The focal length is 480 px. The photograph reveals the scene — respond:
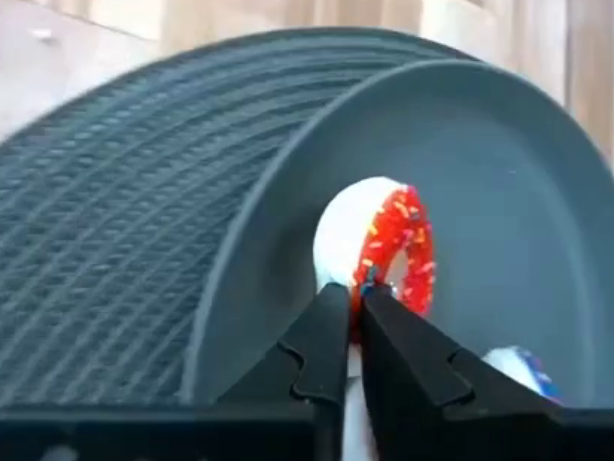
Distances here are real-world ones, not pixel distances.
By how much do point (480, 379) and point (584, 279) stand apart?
0.165 m

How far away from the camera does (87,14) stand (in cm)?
11.7

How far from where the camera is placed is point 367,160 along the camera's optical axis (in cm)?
14.9

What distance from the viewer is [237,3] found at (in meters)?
0.137

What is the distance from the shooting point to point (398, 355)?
2.82 inches

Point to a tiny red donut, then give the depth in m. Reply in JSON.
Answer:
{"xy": [391, 248], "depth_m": 0.112}

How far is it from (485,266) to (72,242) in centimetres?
13.7

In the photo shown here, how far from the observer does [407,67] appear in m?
0.144

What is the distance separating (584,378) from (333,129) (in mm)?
156

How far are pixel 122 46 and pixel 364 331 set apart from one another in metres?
0.091

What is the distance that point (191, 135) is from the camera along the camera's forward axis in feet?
0.400

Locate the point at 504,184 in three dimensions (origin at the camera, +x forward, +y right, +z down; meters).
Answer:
(0.183, 0.076, -0.018)

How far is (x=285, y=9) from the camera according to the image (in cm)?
14.4

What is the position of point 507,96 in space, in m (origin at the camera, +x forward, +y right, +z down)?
(0.171, 0.072, -0.048)

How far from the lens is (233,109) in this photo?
0.419 ft

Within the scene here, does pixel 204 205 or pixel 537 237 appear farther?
pixel 537 237

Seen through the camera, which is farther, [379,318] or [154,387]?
[154,387]

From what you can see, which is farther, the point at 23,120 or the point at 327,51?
the point at 327,51
